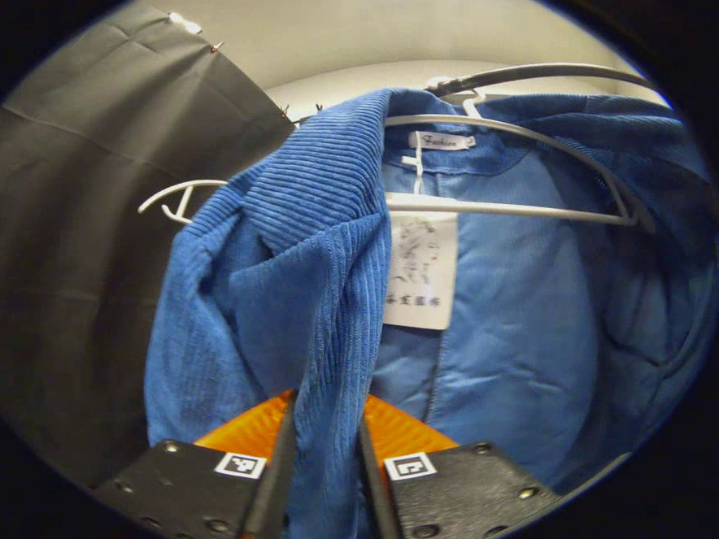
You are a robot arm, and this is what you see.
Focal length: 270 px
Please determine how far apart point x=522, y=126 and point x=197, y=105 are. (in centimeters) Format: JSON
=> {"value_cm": 83.1}
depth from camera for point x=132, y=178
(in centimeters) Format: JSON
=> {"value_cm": 38.8}
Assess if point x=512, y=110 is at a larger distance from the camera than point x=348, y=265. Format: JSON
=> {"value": true}
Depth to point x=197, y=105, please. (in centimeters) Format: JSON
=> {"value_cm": 51.5}
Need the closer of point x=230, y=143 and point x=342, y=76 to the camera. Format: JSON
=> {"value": "point x=230, y=143"}
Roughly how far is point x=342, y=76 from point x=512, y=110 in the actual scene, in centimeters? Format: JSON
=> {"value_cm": 217.8}
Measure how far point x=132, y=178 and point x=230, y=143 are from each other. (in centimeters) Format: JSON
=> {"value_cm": 39.7}
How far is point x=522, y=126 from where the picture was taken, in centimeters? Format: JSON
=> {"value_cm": 15.9}
